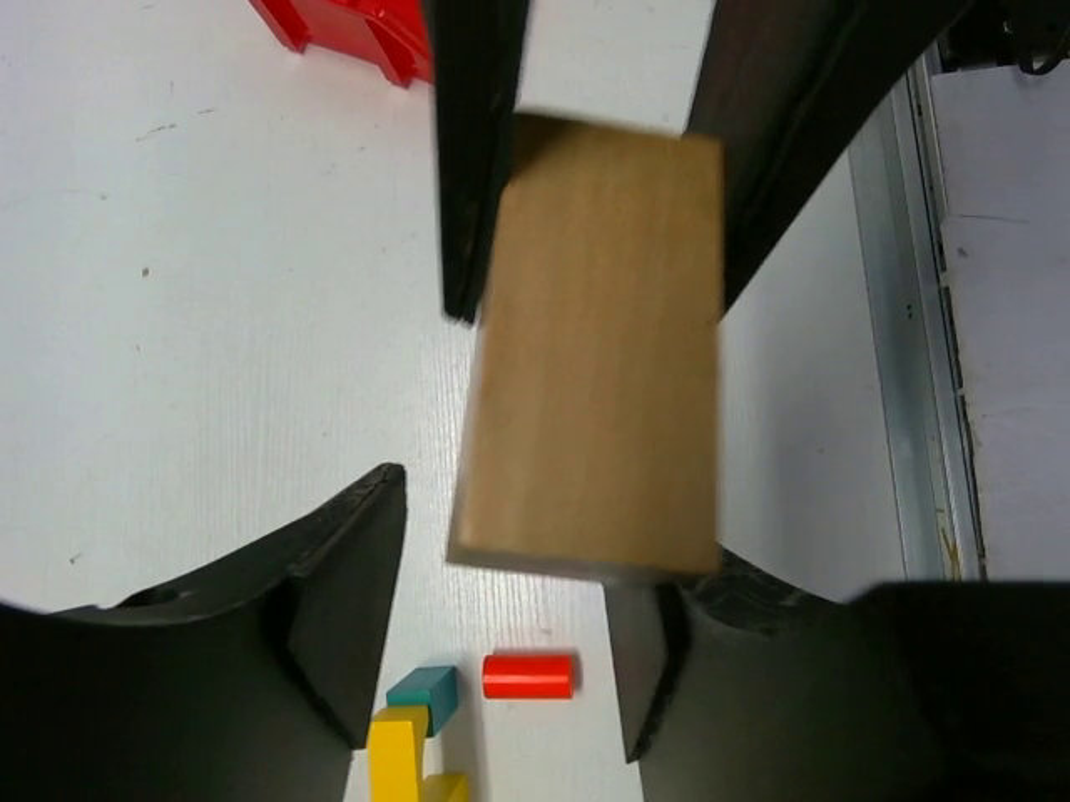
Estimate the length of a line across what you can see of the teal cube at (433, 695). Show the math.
Real size ≈ 3.4 cm
Endpoints: (408, 675), (454, 712)
Size in pixels = √((454 - 408)² + (712 - 675)²) = 59 px
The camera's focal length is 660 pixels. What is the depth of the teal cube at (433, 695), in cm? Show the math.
Depth = focal length · real size / size in pixels = 660 · 3.4 / 59 = 38.0 cm
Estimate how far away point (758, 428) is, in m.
0.39
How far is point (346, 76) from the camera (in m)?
0.46
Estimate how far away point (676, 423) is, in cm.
6.7
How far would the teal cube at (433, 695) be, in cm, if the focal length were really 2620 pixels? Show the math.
Depth = focal length · real size / size in pixels = 2620 · 3.4 / 59 = 151.0 cm
